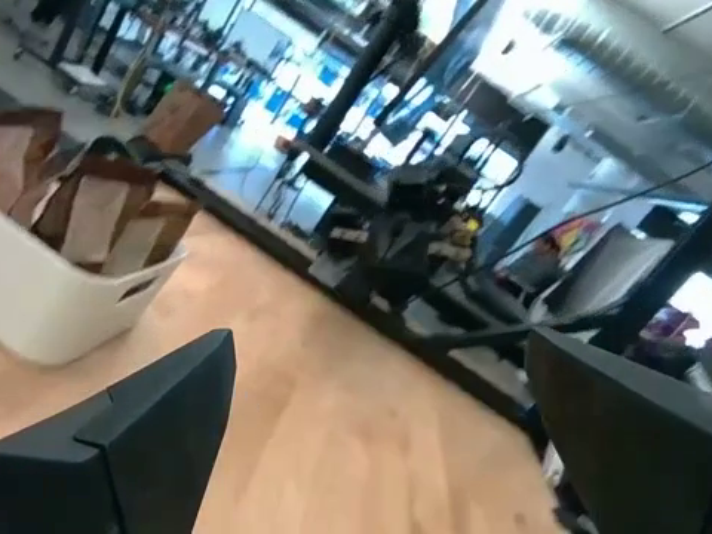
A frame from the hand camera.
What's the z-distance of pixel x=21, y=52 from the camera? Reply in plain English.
Depth: 11.4 feet.
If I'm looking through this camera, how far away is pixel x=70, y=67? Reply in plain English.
Approximately 11.6 feet.
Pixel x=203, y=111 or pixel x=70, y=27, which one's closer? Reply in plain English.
Pixel x=203, y=111 is in front.
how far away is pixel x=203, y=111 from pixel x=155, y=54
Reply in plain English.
Estimated: 5.2 feet.
